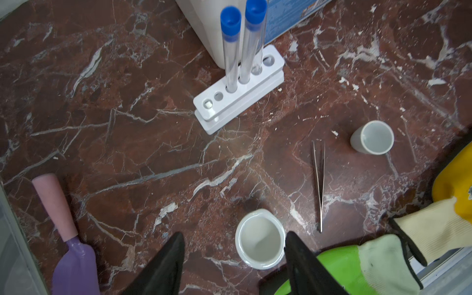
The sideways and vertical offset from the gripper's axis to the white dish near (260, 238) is 4.1 cm to the right and 14.5 cm down.
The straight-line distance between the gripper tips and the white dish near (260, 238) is 18.5 cm.
